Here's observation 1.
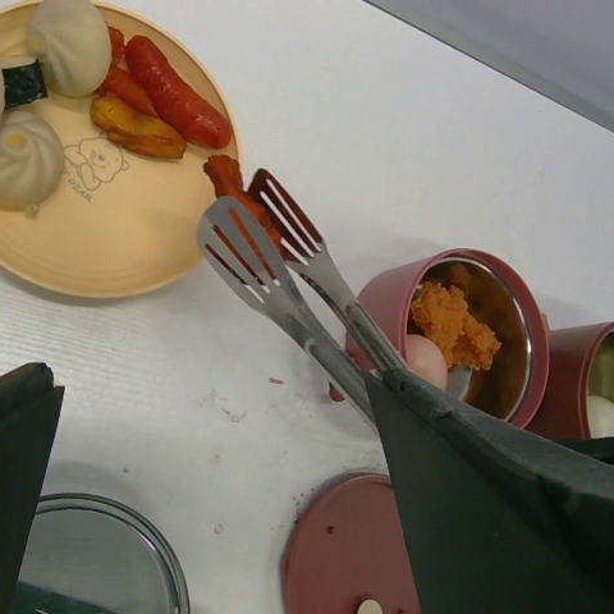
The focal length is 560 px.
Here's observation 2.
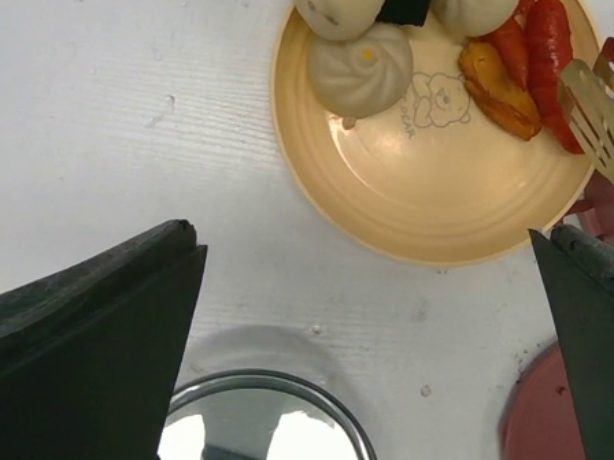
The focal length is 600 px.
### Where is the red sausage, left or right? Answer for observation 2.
Right.

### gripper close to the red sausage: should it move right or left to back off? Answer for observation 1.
Right.

